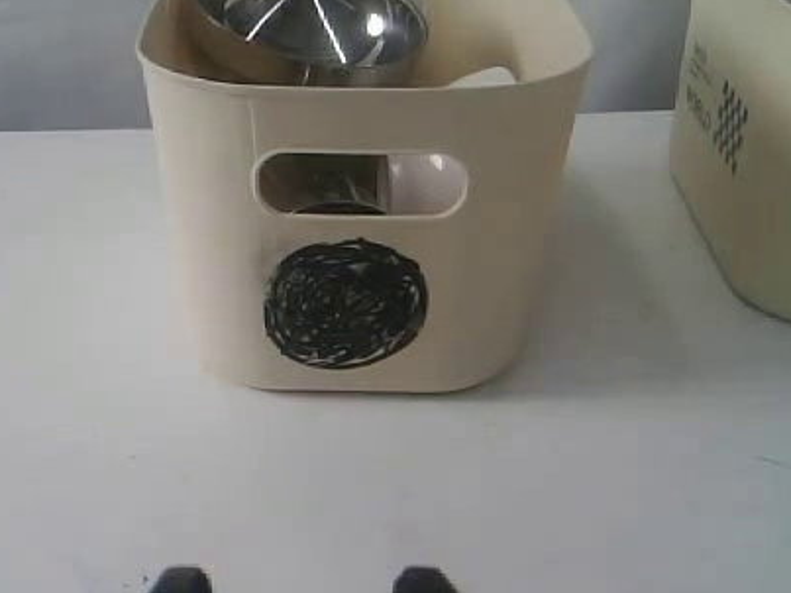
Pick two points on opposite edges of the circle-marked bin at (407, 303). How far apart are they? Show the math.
Physical size ≈ 14.9 cm
Edges: (161, 171), (562, 171)
Size in pixels = 562 - 161 = 401 px
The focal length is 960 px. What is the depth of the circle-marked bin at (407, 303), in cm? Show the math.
Distance = focal length · physical size / size in pixels = 960 · 14.9 / 401 = 35.7 cm
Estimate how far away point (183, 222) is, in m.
0.38
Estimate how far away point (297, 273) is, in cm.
36.9
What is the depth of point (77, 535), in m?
0.36
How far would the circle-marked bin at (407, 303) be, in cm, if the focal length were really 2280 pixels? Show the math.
Distance = focal length · physical size / size in pixels = 2280 · 14.9 / 401 = 84.7 cm
